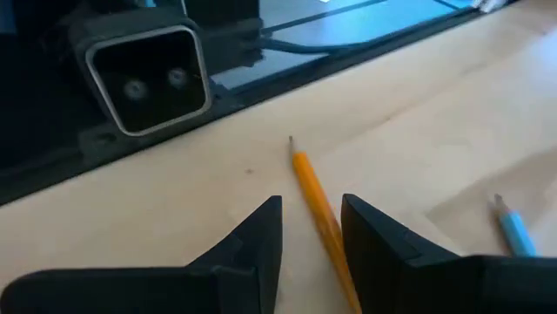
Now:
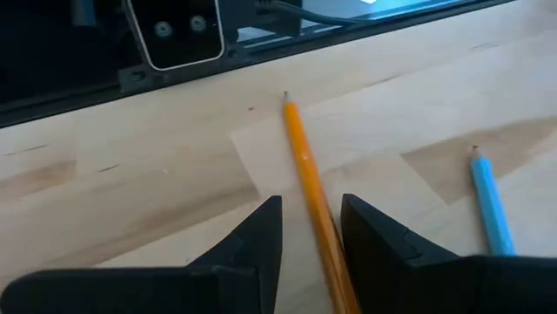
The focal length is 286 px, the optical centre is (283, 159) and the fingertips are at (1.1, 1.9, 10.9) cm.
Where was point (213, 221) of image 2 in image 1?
out of view
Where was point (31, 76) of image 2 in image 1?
out of view
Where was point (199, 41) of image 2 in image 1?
[179, 95]
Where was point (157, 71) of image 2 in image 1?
[130, 137]
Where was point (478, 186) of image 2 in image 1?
[514, 247]
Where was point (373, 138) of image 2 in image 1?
[392, 195]
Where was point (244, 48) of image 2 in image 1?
[228, 90]
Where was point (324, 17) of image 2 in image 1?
[310, 47]
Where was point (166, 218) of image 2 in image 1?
out of view
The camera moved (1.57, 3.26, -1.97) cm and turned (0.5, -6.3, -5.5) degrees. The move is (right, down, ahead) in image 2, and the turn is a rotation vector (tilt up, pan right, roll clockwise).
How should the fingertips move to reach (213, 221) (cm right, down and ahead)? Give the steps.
In image 1: out of view, so can't triangulate
Depth: about 10.9 cm
Right of the camera = (x - centre x) * depth / focal length = (213 - 283) * 10.9 / 286 = -2.7 cm
Down from the camera = (y - centre y) * depth / focal length = (221 - 159) * 10.9 / 286 = 2.4 cm
From the fingertips = (right, down, depth) - fingertips = (-2.7, 2.4, 10.9) - (1.1, 1.9, 10.9) = (-3.8, 0.5, 0.0) cm
Between the fingers? maybe
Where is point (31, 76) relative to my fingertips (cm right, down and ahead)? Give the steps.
In image 1: out of view, so can't triangulate
Depth: about 15.9 cm
Right of the camera: about -14.2 cm
Down from the camera: about -4.7 cm
From the fingertips = (right, down, depth) - fingertips = (-14.2, -4.7, 15.9) - (1.1, 1.9, 10.9) = (-15.3, -6.6, 5.0) cm
Between the fingers? no
